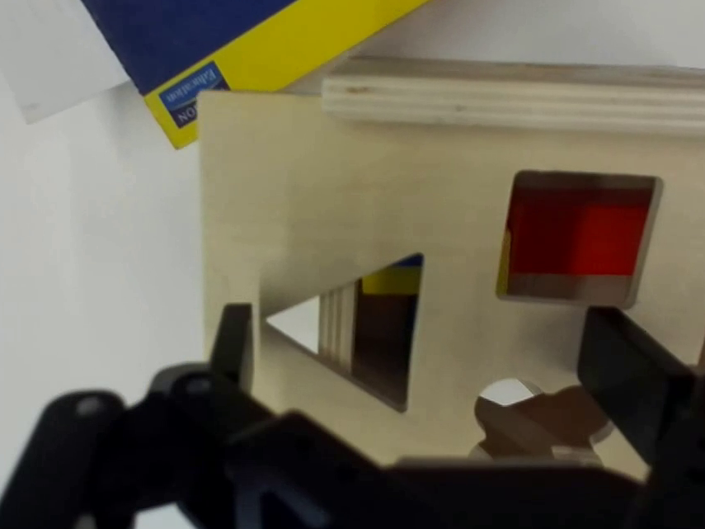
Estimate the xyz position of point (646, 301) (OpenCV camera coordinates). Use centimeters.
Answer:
(7.5, 1.0, 16.4)

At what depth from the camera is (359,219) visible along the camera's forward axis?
0.157m

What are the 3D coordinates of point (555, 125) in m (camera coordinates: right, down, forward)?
(0.045, -0.032, 0.141)

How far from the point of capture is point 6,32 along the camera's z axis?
0.232 meters

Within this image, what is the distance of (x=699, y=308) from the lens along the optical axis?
0.164 metres

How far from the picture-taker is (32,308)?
0.312 metres

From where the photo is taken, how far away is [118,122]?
27.7 centimetres

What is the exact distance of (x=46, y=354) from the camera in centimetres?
32.1

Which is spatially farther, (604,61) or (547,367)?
(604,61)

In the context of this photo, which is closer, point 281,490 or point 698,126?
point 281,490

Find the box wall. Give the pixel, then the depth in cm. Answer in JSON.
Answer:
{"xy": [533, 96], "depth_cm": 13.9}

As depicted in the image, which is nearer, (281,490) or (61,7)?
(281,490)

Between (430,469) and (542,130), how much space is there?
89mm

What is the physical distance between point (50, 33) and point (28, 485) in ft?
0.675

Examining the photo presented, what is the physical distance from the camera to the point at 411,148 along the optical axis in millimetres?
151

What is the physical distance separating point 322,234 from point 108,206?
17.6 cm

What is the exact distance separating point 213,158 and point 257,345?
0.054 m

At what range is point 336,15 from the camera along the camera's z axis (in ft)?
0.722
